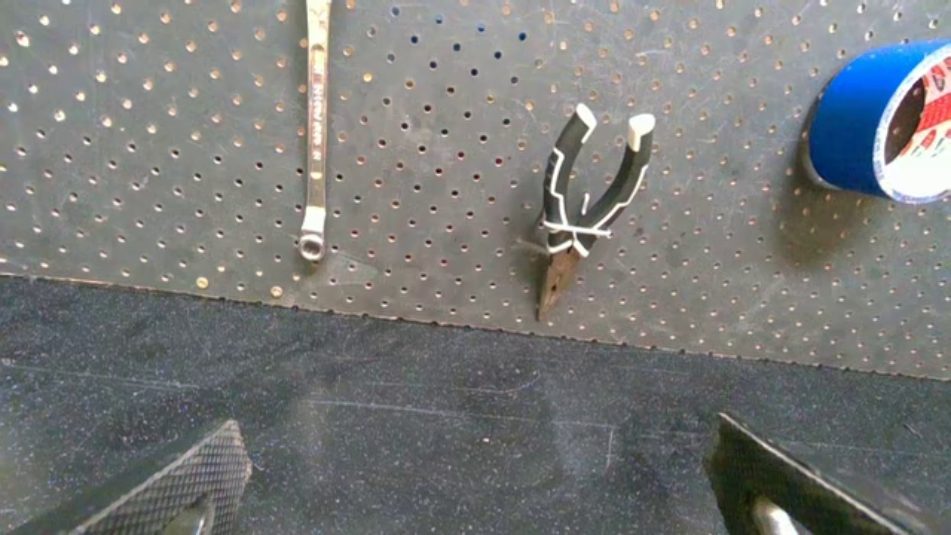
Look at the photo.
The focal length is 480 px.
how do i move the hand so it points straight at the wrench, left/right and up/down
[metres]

0.111 left / 0.019 up

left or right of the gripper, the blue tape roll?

right

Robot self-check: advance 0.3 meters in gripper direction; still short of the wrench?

nope

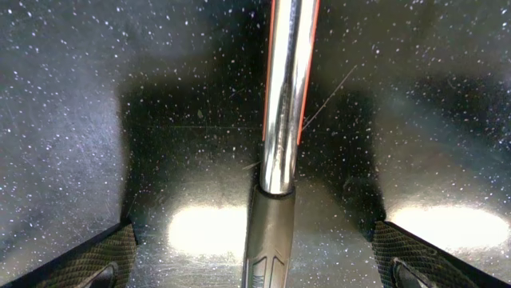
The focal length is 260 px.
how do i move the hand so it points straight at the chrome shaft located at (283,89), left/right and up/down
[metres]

0.008 right / 0.054 up

